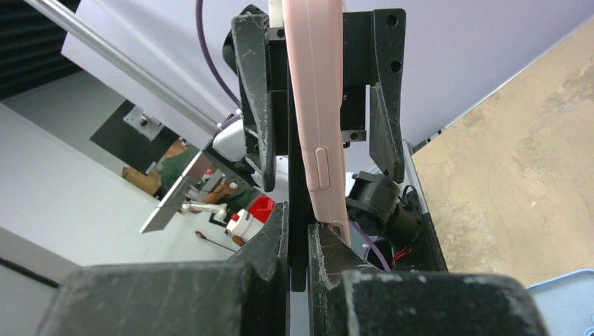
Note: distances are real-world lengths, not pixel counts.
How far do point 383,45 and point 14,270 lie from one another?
297.8 centimetres

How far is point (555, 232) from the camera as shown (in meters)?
0.361

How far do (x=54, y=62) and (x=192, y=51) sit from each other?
3.153 m

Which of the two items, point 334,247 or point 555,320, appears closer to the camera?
point 334,247

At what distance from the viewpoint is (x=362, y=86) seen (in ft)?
0.749

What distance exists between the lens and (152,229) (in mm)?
1212

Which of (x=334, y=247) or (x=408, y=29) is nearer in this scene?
(x=334, y=247)

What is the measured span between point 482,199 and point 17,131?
3.310 meters

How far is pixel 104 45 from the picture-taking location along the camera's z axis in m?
0.682

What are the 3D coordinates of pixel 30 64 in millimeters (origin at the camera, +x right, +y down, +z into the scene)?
(-2459, -972, 2715)

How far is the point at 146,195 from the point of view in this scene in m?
2.906

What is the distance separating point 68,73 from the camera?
3.182 meters

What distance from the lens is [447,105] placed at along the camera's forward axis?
0.692 metres

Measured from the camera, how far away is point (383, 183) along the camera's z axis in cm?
48.7

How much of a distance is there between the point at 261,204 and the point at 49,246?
1806mm

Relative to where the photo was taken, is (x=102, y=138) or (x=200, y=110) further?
(x=102, y=138)

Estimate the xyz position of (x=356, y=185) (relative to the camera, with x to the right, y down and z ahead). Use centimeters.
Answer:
(8.8, 2.2, 50.1)

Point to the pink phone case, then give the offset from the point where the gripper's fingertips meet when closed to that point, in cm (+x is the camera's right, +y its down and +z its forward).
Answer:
(314, 106), offset (0.6, -4.6, -5.8)
